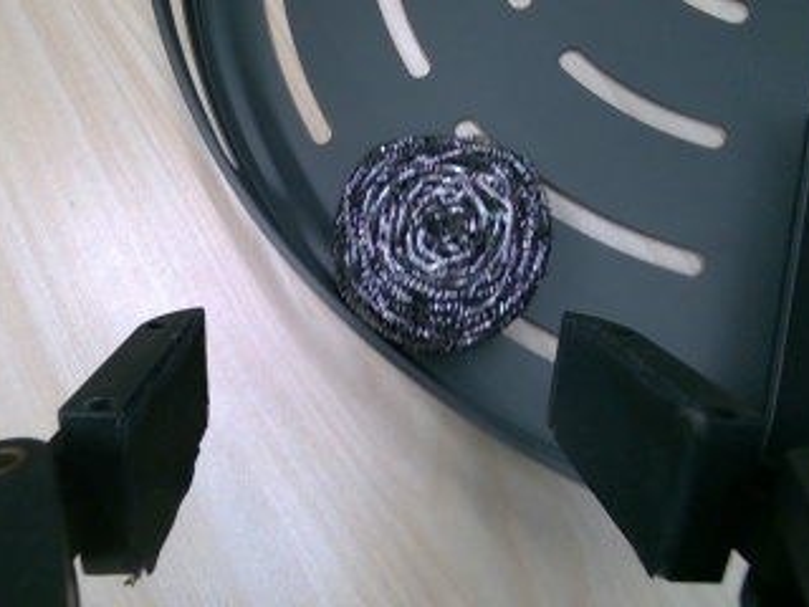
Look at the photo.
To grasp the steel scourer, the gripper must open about 56 mm.
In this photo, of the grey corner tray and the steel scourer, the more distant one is the grey corner tray.
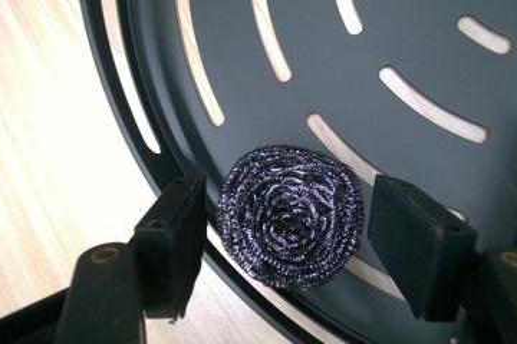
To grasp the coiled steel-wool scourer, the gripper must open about 45 mm.
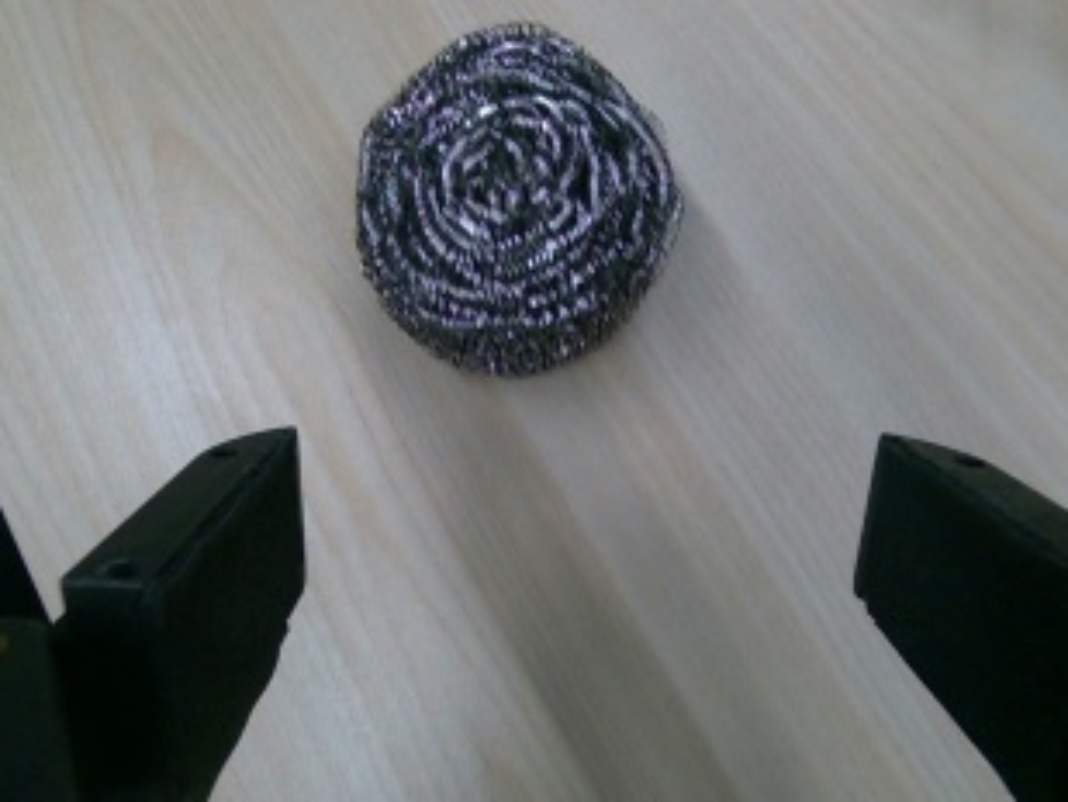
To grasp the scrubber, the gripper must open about 56 mm.
